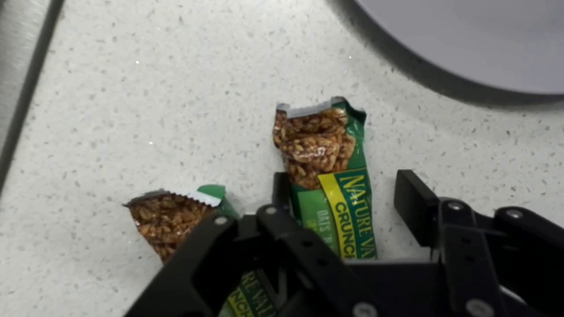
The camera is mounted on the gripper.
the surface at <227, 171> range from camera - 18 centimeters
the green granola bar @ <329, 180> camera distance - 15 centimeters
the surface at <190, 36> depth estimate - 17 centimeters
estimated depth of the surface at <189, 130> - 17 centimeters
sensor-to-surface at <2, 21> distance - 17 centimeters
